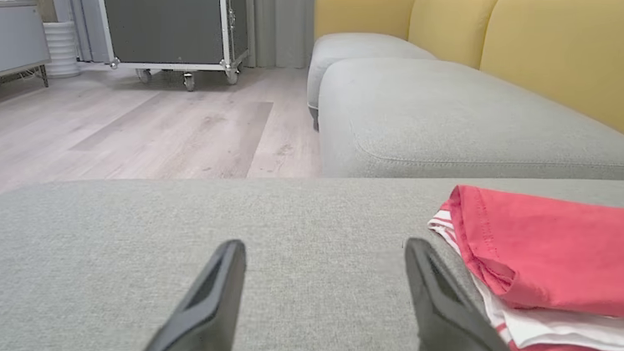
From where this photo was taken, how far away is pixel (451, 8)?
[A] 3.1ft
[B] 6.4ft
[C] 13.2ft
B
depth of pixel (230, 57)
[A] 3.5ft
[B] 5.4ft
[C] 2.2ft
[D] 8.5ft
D
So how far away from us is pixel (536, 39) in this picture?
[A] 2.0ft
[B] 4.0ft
B
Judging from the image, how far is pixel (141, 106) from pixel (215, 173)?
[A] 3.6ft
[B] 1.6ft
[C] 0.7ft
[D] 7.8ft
A
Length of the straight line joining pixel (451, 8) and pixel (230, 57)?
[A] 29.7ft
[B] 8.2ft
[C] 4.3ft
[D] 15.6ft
C
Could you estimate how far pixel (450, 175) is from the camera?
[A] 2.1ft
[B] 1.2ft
A
